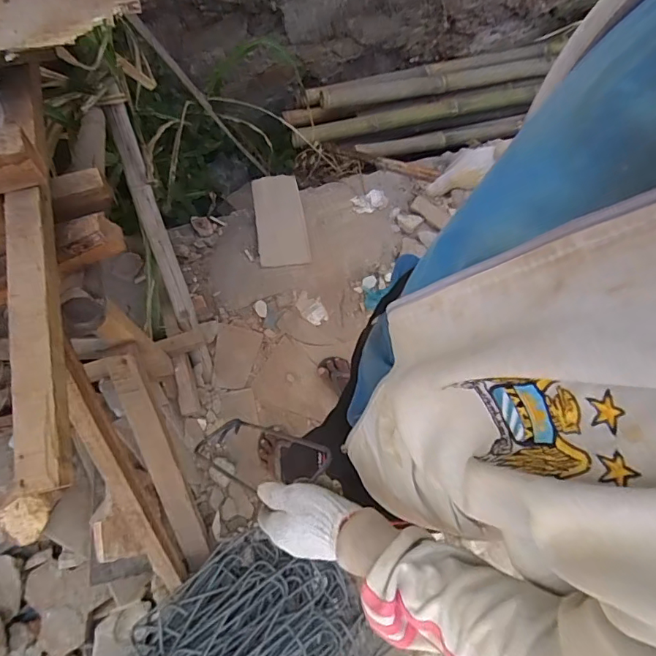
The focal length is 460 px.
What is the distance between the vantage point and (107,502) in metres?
1.05

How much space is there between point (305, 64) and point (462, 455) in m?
1.82

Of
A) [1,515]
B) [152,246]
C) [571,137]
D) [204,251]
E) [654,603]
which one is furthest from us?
[204,251]

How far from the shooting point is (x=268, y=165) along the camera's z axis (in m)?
1.93

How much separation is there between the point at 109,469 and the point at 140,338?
26.8 cm

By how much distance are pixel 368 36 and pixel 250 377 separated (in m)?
1.37

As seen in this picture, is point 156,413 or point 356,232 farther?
point 356,232

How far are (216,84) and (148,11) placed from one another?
0.35 meters

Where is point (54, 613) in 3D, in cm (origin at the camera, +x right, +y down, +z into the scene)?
(-63.1, 64.6, 108.2)

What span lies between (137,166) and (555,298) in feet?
3.76

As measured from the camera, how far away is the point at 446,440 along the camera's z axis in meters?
0.28

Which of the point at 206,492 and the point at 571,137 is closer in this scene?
the point at 571,137

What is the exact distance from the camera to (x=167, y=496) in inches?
42.65

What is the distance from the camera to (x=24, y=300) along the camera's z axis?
0.41m

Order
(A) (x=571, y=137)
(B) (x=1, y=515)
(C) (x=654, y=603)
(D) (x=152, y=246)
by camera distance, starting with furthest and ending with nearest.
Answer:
(D) (x=152, y=246) → (B) (x=1, y=515) → (A) (x=571, y=137) → (C) (x=654, y=603)

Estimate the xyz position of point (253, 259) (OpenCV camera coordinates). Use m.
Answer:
(-0.242, -0.223, 1.433)

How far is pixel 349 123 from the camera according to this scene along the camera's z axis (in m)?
1.71

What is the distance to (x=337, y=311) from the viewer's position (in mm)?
1449

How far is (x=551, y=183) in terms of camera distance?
0.23 meters

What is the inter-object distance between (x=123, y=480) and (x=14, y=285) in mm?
541

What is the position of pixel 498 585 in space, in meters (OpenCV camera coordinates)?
(0.128, 0.195, 0.392)

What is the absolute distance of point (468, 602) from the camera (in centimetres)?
38.2

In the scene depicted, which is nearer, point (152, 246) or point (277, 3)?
point (152, 246)
